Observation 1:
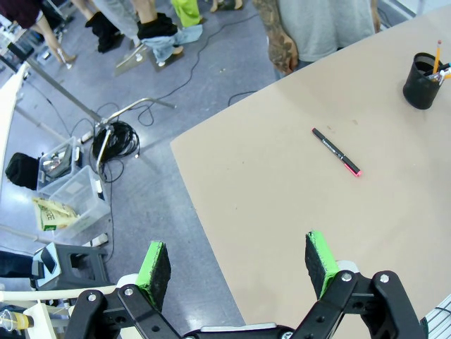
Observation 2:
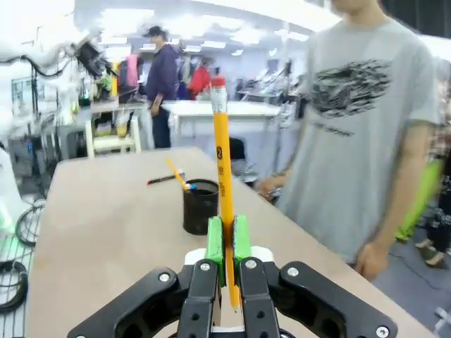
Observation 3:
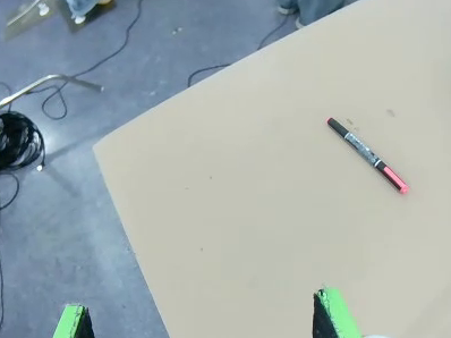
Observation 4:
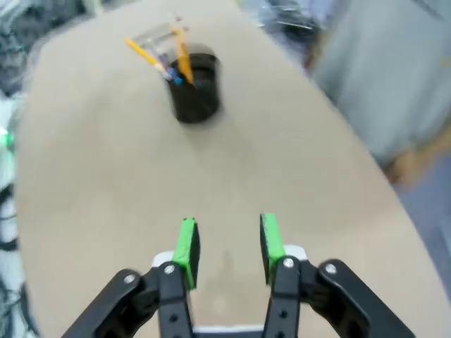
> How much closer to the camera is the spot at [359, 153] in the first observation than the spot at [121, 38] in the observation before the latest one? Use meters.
1.46 metres.
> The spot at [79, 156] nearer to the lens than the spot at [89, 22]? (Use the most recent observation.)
Yes.
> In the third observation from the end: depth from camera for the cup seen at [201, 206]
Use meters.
0.51 metres.
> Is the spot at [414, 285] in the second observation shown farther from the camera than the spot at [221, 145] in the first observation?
Yes.
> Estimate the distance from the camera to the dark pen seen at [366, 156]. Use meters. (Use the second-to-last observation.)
0.48 metres.
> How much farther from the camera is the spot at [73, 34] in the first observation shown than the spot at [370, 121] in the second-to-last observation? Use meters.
2.56 metres.
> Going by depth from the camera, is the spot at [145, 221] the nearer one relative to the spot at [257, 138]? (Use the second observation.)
Yes.
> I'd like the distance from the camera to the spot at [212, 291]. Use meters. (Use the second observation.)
0.09 metres.
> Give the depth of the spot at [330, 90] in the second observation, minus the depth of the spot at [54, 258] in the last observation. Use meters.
0.25 metres.
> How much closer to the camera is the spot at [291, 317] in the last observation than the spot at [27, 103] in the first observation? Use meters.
2.78 metres.
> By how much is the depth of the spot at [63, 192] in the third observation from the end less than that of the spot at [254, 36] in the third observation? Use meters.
1.11 metres.
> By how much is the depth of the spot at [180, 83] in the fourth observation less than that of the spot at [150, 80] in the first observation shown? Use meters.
1.69 metres.
